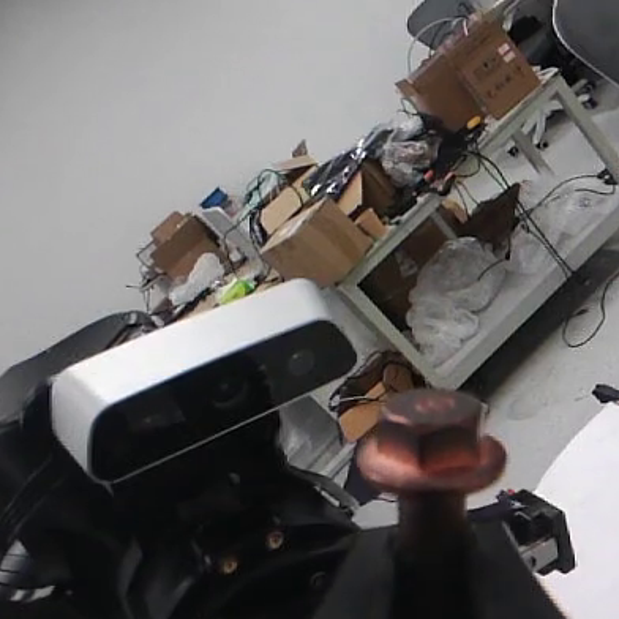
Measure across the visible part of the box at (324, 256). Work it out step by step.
Actual size ≈ 21.6 cm
Edge pixels: (290, 222), (344, 275)
Size in pixels = sqrt((344 - 290)^2 + (275 - 222)^2) = 76 px
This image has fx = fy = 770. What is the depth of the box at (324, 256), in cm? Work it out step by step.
Distance = focal length * actual size / size in pixels = 770 * 21.6 / 76 = 218.8 cm
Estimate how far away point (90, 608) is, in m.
0.24
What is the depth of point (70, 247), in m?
3.39
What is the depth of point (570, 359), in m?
2.41
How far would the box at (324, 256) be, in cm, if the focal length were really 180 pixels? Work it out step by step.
Distance = focal length * actual size / size in pixels = 180 * 21.6 / 76 = 51.2 cm
